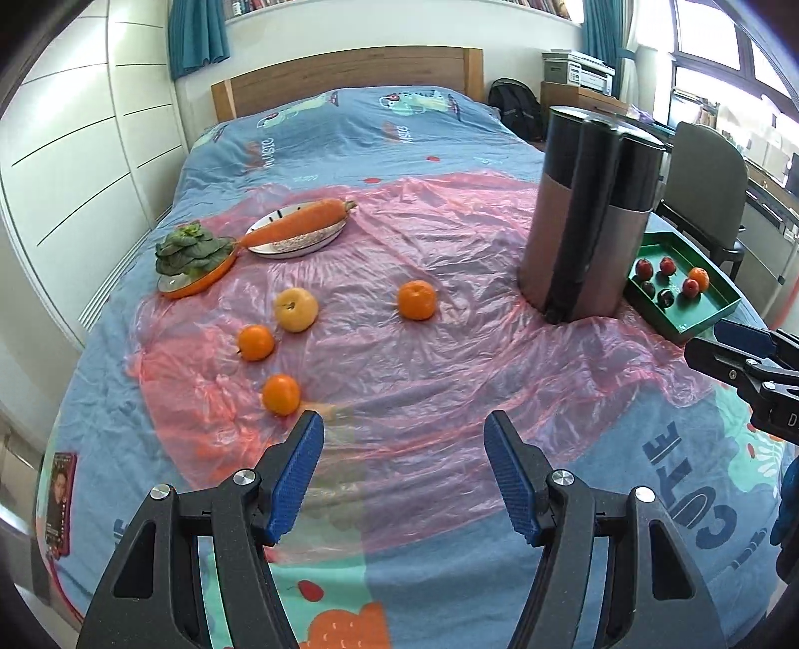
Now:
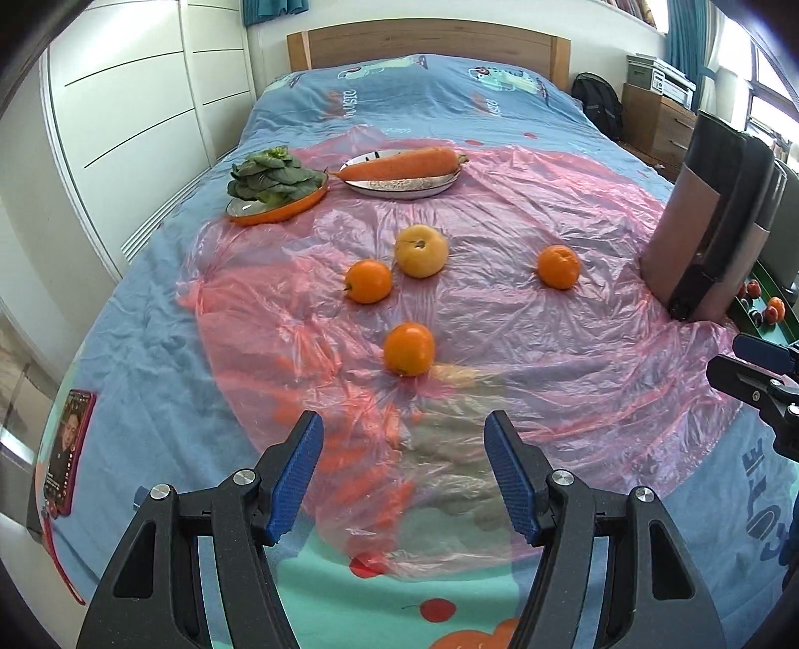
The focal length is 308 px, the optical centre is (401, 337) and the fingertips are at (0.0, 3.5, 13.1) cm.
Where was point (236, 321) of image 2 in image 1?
[166, 386]
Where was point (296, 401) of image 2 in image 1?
[207, 442]
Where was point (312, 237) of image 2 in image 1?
[218, 308]
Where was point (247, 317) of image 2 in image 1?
[174, 382]
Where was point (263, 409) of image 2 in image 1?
[187, 451]
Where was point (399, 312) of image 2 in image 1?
[278, 365]
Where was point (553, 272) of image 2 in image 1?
[408, 307]
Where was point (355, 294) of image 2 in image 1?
[246, 355]
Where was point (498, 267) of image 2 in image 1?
[361, 311]
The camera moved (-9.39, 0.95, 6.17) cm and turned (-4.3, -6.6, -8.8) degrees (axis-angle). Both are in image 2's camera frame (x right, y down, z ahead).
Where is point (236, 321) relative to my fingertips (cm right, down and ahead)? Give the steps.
In image 1: (166, 386)
Lens distortion: too large to triangulate
Estimated depth ≈ 24.7 cm
Right of the camera ≈ -14.7 cm
Down from the camera ≈ -1.5 cm
Offset = (right, down, depth) − fingertips = (-14.7, -1.5, 24.7) − (0.0, 3.5, 13.1) = (-14.7, -5.0, 11.6) cm
Would closing now pinch that exact spot? no
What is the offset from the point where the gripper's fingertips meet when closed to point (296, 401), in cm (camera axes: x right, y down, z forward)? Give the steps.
In image 1: (207, 442)
Lens distortion: too large to triangulate
Estimated depth ≈ 20.2 cm
Right of the camera ≈ -7.2 cm
Down from the camera ≈ 4.4 cm
Offset = (right, down, depth) − fingertips = (-7.2, 4.4, 20.2) − (0.0, 3.5, 13.1) = (-7.2, 0.9, 7.1) cm
Would closing now pinch that exact spot? no
